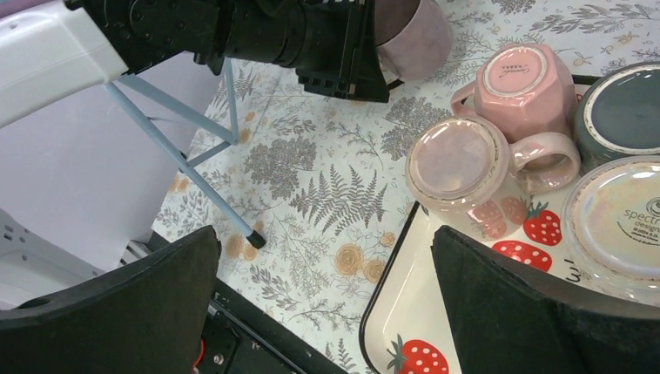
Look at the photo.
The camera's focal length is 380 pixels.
When the surface at (205, 299) and the surface at (646, 43) are compared by camera distance, the farther is the surface at (646, 43).
The distance between the camera and the mauve mug located at (411, 27) comes out to 38cm.
In this image, the depth of the surface at (343, 292) is roughly 45cm.
From where the picture was taken, the surface at (537, 164) is about 32cm away.
The estimated depth of the surface at (108, 107) from the camera is 68cm.
Taking depth into account, the mauve mug located at (411, 27) and the surface at (537, 164) are 18cm apart.
Relative to the camera, the surface at (22, 125) sits at a depth of 60cm.
